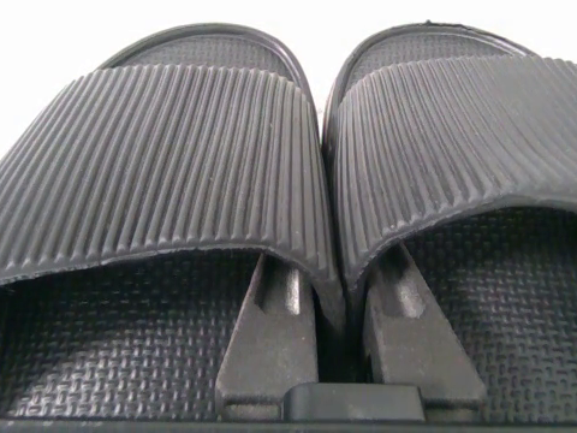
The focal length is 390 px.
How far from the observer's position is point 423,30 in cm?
15.3

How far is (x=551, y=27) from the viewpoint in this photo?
13.93 inches

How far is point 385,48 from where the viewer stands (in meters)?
0.149

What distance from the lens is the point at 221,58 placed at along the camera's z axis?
136mm

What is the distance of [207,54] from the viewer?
137 mm

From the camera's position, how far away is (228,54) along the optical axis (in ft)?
0.451

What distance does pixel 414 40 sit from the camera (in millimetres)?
151

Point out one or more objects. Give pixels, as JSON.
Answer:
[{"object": "black rubbery slippers", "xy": [206, 156]}]
